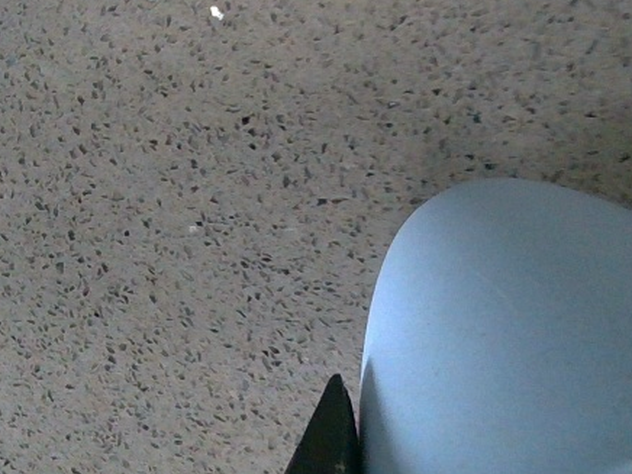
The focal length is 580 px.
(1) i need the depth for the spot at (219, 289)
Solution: Depth: 6.9 inches.
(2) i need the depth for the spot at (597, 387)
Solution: Depth: 2.4 inches.
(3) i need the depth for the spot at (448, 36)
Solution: Depth: 6.5 inches.
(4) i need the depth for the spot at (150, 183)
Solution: Depth: 6.9 inches.
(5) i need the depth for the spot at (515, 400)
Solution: Depth: 2.5 inches.
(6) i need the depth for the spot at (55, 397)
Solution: Depth: 7.3 inches.
